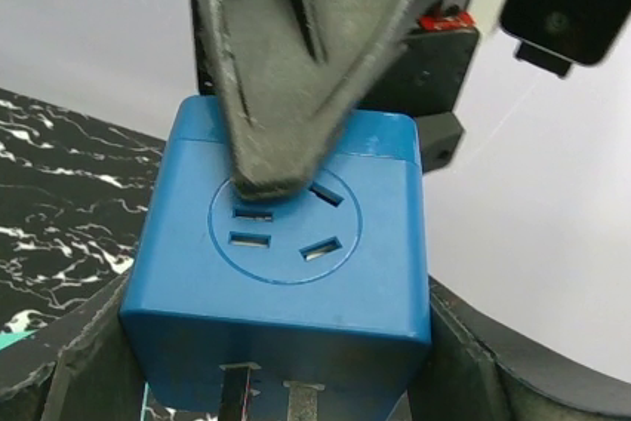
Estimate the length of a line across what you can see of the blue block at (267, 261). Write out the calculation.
Real size ~ 5.6 cm
Edge pixels: (139, 250), (425, 275)
Apparent size = sqrt((425 - 139)**2 + (275 - 250)**2) = 287 px
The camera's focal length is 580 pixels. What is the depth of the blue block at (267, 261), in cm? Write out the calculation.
Distance from the camera = focal length * real size / apparent size = 580 * 5.6 / 287 = 11.3 cm
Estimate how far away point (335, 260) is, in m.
0.113
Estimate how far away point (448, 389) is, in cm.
10.3
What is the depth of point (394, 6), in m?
0.136
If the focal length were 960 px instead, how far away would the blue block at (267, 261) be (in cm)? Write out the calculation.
Distance from the camera = focal length * real size / apparent size = 960 * 5.6 / 287 = 18.7 cm
